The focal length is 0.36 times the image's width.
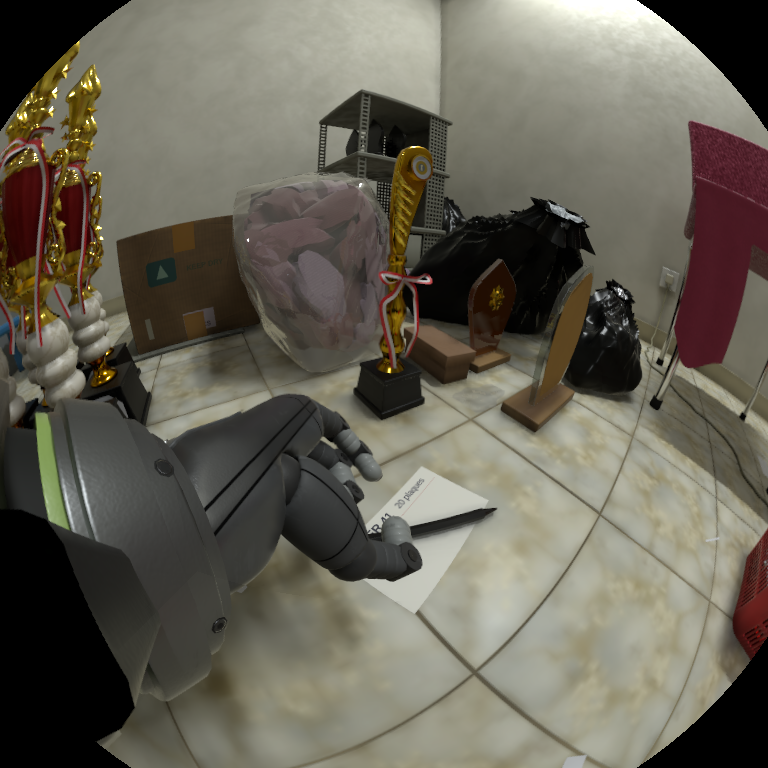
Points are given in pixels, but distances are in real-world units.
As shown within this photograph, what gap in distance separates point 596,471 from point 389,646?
0.958ft

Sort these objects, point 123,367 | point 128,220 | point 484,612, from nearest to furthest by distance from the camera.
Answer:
point 484,612
point 123,367
point 128,220

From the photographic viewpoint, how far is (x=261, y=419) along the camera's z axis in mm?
78

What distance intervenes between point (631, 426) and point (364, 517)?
0.443 m

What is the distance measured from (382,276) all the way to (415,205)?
0.090m

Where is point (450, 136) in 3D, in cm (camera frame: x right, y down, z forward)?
(43.1, -160.4, 125.2)

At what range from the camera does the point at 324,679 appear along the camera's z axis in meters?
0.098

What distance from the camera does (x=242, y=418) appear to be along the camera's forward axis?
0.077 metres

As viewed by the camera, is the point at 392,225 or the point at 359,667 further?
the point at 392,225

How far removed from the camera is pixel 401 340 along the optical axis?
1.052ft

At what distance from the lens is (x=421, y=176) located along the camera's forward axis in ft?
0.766

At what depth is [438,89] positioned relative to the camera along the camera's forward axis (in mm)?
1098

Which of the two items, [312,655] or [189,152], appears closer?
[312,655]

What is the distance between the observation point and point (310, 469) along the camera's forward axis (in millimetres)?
75

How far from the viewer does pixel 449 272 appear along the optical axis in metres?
0.571

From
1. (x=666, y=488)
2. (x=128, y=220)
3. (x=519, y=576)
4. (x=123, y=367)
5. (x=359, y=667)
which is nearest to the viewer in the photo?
(x=359, y=667)

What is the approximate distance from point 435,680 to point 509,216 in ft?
2.608

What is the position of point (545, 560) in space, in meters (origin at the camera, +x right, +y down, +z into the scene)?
(0.136, 0.148, 0.172)

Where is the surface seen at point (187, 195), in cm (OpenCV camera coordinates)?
(-89.0, -85.3, 82.2)

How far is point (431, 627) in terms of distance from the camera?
13.5 cm

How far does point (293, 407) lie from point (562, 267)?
0.633 m

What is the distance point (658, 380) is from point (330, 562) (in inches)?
34.32

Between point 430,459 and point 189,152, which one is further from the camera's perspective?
point 189,152
